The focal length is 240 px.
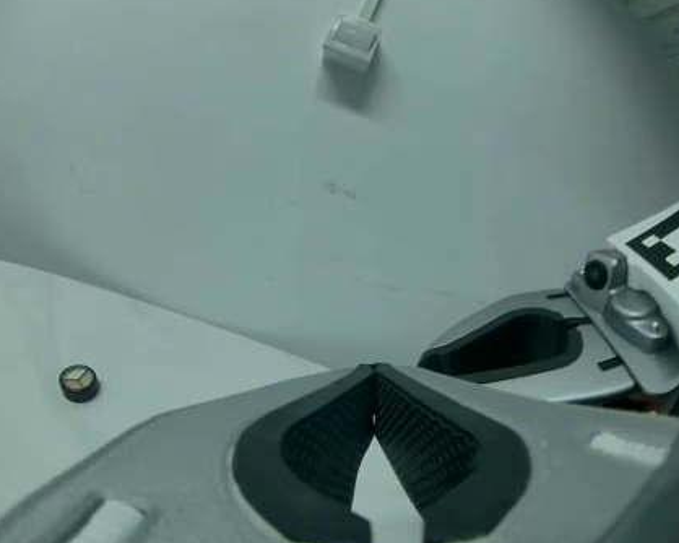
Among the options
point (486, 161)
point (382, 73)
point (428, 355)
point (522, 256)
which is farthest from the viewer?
point (522, 256)

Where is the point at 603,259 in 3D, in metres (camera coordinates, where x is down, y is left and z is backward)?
(-0.003, -0.145, -0.090)

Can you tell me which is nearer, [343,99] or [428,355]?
[428,355]

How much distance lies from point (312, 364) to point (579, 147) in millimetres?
852

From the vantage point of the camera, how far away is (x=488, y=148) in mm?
414

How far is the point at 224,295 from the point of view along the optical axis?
46.6cm

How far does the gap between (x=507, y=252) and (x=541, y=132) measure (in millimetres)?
313

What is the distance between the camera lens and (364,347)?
0.512m

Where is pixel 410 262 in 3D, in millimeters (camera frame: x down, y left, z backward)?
(-17, -139, -470)

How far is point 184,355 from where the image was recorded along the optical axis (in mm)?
371

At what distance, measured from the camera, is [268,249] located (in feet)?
1.472

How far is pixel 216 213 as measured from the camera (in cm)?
42.7

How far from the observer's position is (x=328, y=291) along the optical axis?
1.560 ft

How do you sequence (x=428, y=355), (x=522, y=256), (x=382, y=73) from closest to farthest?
(x=428, y=355) → (x=382, y=73) → (x=522, y=256)

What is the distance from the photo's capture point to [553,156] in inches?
16.62

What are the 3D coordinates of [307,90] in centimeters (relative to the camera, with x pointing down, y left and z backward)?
(-32.2, 6.7, -37.6)

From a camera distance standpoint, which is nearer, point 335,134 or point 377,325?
point 335,134

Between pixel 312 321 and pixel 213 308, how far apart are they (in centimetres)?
19.7

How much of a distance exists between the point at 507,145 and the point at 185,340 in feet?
2.447

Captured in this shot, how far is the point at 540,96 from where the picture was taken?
1.248 feet

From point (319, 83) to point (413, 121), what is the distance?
190 mm

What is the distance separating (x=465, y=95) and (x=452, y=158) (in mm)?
146

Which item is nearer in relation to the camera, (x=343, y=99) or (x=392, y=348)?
(x=343, y=99)
